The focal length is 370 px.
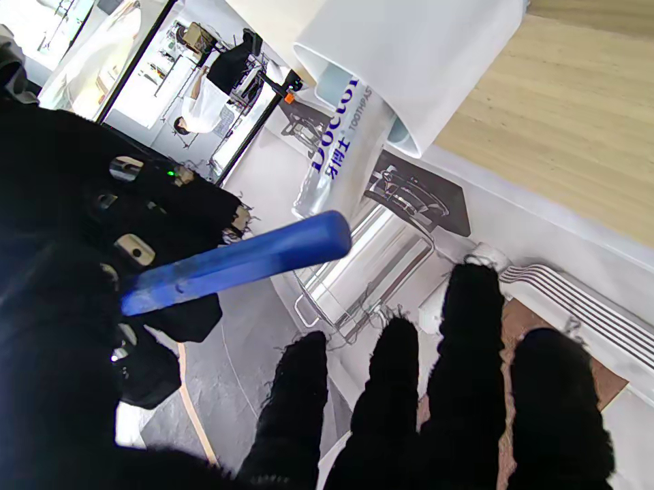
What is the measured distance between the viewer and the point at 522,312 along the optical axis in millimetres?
489

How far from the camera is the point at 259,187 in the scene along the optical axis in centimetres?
103.5

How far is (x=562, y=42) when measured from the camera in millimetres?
230

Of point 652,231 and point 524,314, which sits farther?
point 524,314

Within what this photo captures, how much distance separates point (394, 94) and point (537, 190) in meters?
0.37

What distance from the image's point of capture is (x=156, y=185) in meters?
0.17

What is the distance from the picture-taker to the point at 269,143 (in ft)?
3.48

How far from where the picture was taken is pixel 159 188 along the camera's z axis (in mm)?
169

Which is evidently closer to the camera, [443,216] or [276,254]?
[276,254]

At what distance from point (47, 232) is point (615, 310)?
0.53 meters

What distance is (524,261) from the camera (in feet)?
1.71

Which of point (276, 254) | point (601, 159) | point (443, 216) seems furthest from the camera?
point (443, 216)

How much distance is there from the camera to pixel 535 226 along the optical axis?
1.727 feet

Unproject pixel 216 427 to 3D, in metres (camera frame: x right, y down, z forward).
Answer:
(-0.225, 0.376, 0.769)

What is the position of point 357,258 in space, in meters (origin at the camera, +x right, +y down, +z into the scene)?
(0.063, 0.029, 0.750)

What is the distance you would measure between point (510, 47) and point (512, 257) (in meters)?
0.34

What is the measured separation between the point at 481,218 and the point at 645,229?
9.94 inches

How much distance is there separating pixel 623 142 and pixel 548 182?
0.548 feet

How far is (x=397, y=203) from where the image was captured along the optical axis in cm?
73.6

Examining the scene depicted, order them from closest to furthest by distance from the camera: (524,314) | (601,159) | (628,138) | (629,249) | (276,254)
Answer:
(276,254)
(628,138)
(601,159)
(629,249)
(524,314)

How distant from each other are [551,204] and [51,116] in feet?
1.78

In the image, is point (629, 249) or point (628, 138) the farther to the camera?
point (629, 249)

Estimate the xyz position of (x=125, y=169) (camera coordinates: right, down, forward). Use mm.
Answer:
(-88, -33, 170)
